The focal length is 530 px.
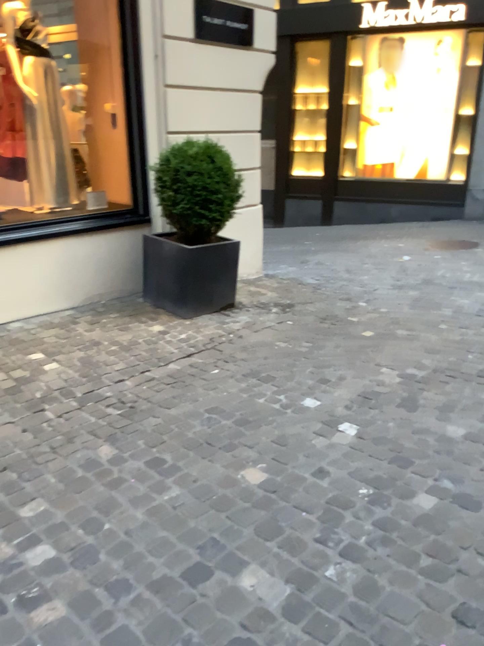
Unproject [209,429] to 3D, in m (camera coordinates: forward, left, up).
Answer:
(2.62, 0.16, -0.56)

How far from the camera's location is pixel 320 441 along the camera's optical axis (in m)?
2.48

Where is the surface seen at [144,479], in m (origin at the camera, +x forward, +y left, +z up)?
(2.21, 0.40, -0.68)

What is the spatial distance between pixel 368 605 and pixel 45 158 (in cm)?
407

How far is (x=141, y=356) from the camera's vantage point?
11.9ft

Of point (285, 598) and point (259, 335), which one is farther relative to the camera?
point (259, 335)

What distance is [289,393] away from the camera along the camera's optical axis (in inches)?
119

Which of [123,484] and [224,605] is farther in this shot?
[123,484]

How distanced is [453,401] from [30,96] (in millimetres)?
3832

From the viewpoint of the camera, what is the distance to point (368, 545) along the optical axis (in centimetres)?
179

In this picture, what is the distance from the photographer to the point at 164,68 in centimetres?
453

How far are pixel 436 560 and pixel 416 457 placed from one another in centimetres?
65

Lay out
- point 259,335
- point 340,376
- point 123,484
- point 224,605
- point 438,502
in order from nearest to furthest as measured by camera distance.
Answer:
1. point 224,605
2. point 438,502
3. point 123,484
4. point 340,376
5. point 259,335

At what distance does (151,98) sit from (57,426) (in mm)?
3046

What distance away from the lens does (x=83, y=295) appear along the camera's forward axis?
449 cm

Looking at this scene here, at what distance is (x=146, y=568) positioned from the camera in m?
1.72

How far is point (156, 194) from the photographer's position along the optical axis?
14.0ft

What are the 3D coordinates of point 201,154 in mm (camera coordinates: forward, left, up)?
(4238, 313, 1289)

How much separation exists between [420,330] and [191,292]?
1855mm

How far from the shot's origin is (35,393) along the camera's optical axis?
3070 millimetres

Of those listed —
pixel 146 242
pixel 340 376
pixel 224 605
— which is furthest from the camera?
pixel 146 242

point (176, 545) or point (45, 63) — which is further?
point (45, 63)

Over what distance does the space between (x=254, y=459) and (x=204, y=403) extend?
645 mm
